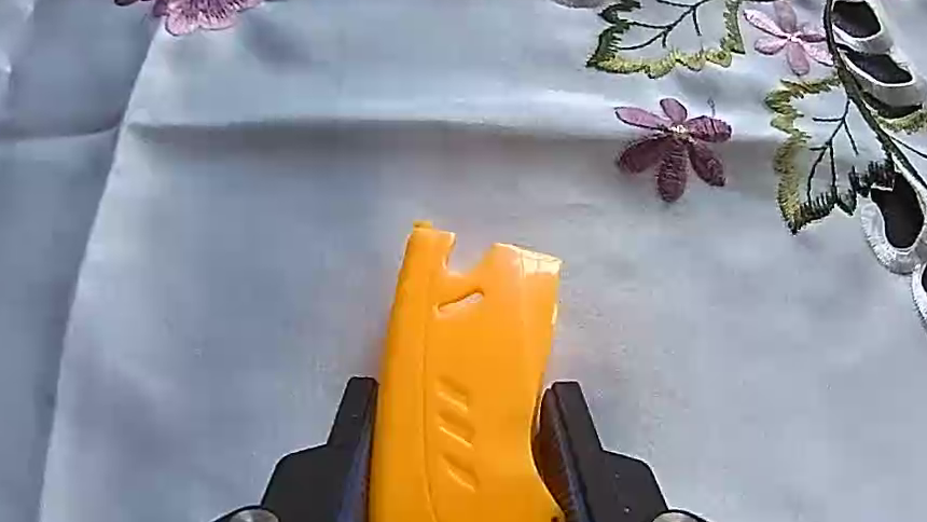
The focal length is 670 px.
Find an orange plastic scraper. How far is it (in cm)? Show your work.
Position in the image: (461, 504)
Edges: (374, 431), (531, 431)
Span in the image = 531 - 374 = 157 px
Real span: about 2.5 cm
Distance from the camera = focal length * real span / span in the image = 670 * 2.5 / 157 = 10.7 cm
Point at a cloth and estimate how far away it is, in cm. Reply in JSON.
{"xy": [47, 149], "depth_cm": 14.5}
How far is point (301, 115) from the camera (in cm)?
15.1
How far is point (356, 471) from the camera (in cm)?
9.2
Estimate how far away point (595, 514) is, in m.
0.08
